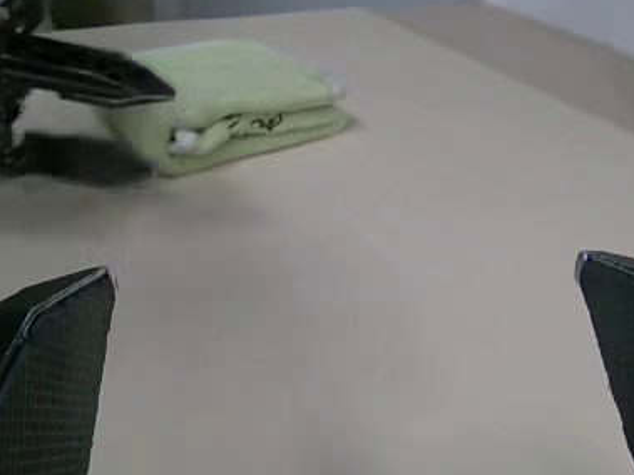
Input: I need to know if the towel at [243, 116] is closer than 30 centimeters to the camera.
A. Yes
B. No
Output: B
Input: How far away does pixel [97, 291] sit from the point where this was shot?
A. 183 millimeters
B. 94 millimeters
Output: B
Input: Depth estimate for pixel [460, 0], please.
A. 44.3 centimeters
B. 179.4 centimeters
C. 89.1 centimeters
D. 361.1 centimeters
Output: C
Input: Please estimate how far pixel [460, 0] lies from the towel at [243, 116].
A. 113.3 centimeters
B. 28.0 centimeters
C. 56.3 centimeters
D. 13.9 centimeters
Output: C
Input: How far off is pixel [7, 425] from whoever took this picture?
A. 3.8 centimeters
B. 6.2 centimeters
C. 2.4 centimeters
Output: B
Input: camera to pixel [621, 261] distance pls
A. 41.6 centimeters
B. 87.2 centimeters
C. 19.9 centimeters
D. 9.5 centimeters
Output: D
